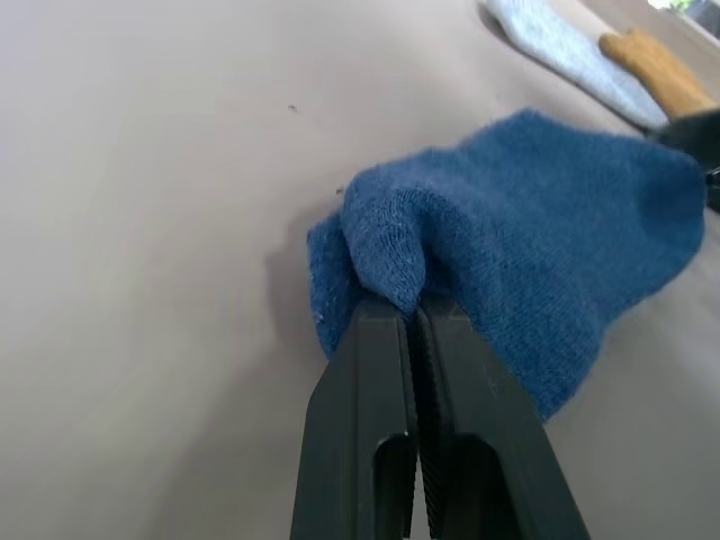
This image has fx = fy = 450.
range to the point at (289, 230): 11.3 centimetres
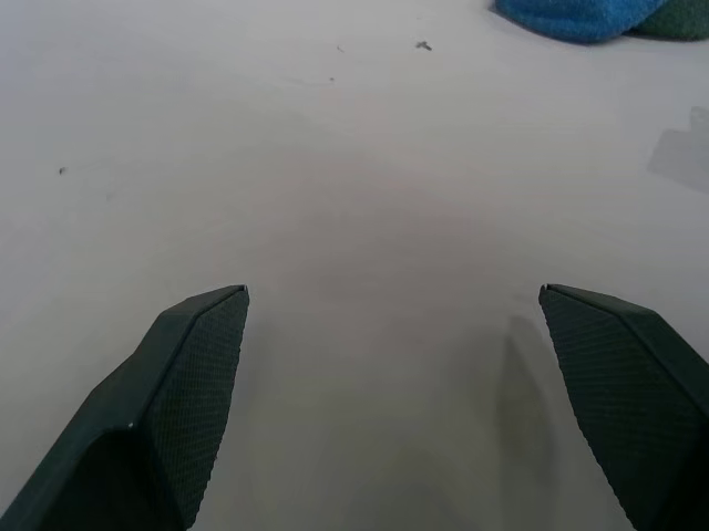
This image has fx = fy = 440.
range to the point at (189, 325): 7.2 centimetres
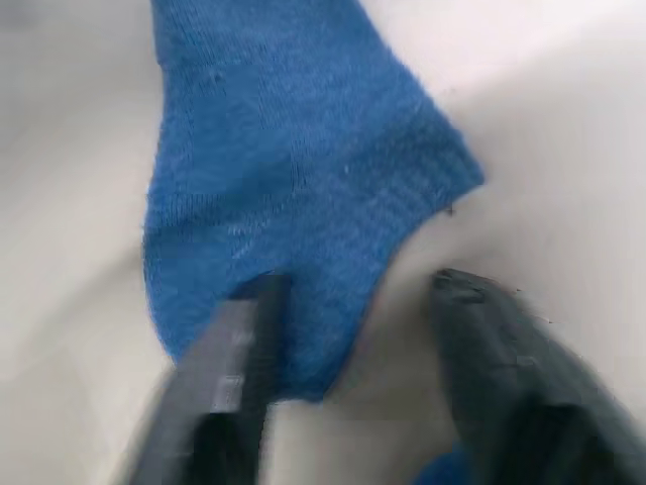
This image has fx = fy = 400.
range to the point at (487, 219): 10.2 centimetres
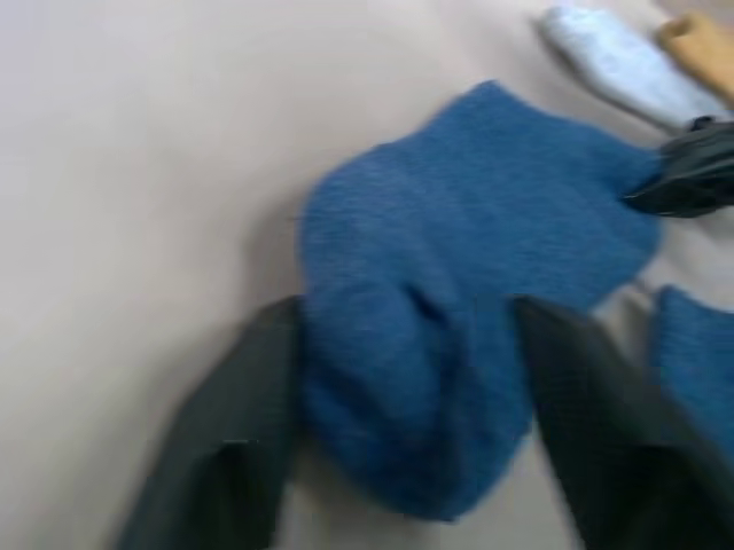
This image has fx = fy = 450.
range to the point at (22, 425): 7.1 centimetres
